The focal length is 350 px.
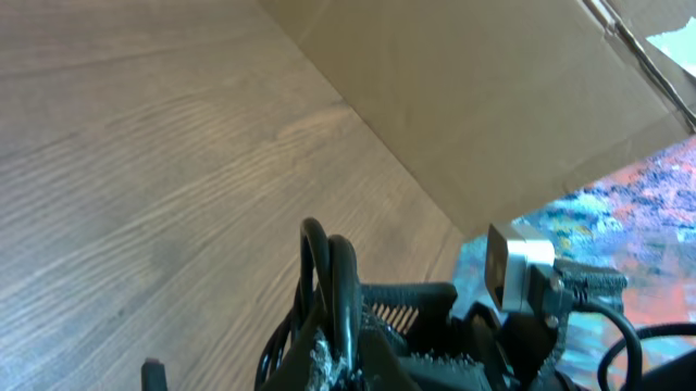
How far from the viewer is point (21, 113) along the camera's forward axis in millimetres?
380

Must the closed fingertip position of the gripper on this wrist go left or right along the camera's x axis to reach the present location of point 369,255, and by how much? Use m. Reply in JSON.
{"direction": "right", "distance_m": 0.035}

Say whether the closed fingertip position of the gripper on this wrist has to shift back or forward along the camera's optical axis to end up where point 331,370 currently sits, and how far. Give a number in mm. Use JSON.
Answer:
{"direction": "back", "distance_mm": 31}

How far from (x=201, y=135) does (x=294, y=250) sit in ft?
0.704

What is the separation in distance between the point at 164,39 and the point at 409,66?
1.437 feet

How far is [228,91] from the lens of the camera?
59.1cm

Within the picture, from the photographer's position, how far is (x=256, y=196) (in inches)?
20.45

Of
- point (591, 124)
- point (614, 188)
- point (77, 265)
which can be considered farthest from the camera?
point (614, 188)

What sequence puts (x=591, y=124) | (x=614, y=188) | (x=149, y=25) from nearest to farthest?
1. (x=149, y=25)
2. (x=591, y=124)
3. (x=614, y=188)

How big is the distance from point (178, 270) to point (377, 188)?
413 millimetres

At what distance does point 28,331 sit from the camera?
300mm

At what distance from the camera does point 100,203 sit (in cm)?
38.4

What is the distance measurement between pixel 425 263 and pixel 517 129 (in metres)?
0.307

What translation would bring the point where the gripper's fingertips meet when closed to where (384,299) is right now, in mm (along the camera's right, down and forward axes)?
(25, 38, 149)

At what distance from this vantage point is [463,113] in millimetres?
694

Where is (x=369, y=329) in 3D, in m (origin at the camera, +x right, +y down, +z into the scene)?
(0.004, 0.029, 0.075)

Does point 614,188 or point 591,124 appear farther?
point 614,188

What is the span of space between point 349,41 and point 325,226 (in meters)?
0.405

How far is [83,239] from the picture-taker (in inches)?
14.09

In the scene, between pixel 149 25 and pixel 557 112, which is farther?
pixel 557 112

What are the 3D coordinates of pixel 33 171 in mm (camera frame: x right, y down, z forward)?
(-325, -26, 360)

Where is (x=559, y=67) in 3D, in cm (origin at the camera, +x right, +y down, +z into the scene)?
(35.3, -21.5, 58.8)

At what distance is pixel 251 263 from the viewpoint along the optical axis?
46.0 centimetres

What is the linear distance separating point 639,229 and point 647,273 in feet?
0.336

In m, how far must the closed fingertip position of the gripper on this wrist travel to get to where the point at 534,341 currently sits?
0.139

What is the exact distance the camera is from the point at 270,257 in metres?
0.481

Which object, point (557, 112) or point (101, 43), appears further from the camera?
point (557, 112)
